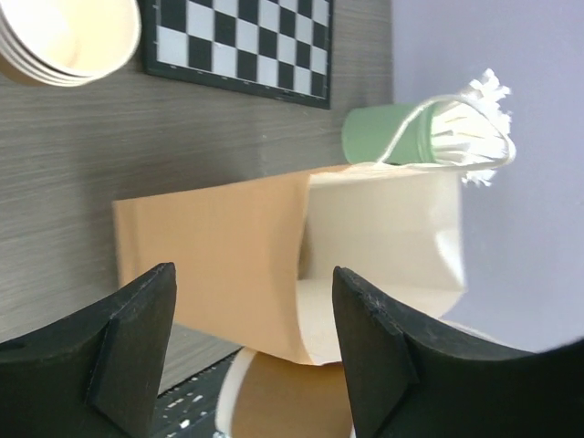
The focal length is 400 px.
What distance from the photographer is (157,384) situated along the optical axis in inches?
4.60

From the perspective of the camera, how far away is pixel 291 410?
0.780 feet

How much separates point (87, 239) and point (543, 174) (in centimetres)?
72.6

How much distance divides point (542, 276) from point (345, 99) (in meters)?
0.485

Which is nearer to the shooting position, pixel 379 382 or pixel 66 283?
pixel 379 382

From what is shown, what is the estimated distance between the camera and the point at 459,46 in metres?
0.743

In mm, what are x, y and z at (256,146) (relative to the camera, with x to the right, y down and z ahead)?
(-50, -101, 548)

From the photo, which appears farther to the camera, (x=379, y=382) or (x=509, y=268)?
(x=509, y=268)

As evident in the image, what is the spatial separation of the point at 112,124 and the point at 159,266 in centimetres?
31.9

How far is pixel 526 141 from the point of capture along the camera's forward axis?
0.717 m

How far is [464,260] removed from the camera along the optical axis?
84.3 cm

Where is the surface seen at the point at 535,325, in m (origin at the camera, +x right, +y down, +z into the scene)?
(0.460, 0.202, 0.783)

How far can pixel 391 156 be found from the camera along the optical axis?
655 millimetres

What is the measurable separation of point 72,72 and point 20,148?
0.448ft

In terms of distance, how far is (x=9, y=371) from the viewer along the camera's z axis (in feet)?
0.150

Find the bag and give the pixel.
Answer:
(229, 255)

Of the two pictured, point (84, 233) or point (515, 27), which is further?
point (515, 27)

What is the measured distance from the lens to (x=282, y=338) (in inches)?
9.31
